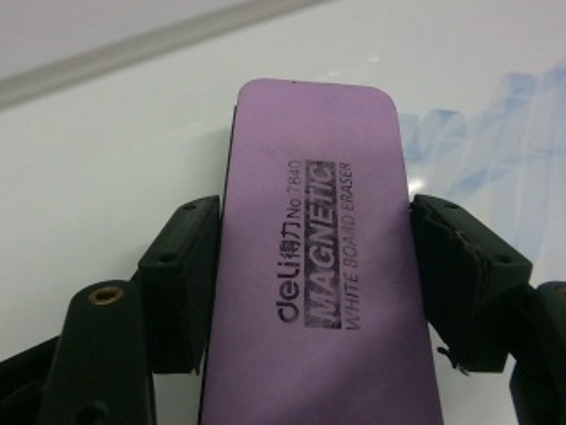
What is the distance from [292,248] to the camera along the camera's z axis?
8.7 centimetres

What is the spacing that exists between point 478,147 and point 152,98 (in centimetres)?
13.5

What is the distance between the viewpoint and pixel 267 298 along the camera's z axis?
0.081m

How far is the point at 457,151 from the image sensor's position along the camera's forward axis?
0.151 meters

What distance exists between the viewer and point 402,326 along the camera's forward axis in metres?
0.081

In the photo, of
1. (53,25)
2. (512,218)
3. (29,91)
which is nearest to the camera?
(512,218)

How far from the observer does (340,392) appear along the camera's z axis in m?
0.074

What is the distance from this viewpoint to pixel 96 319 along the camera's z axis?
60mm

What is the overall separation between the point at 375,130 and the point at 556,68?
0.418ft

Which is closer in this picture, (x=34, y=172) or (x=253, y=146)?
(x=253, y=146)

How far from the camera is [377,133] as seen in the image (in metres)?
0.105

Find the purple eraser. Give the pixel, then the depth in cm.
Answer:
[321,266], 8.5 cm

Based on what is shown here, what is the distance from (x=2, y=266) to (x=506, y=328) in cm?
14.7

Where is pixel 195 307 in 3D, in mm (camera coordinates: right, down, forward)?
(-17, 18, 74)

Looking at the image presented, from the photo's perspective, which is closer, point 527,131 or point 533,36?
point 527,131

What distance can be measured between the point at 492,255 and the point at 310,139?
0.172 ft

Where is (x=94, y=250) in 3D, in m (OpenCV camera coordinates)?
(-0.064, 0.013, 0.130)

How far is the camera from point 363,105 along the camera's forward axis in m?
0.110
